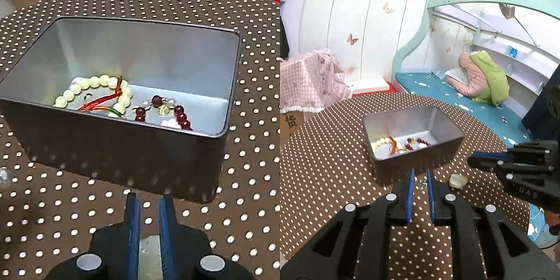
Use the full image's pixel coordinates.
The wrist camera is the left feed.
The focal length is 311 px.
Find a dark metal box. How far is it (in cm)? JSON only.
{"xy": [123, 151], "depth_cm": 17.2}
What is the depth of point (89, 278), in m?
0.073
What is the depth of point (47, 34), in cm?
22.2
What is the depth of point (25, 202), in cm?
20.1
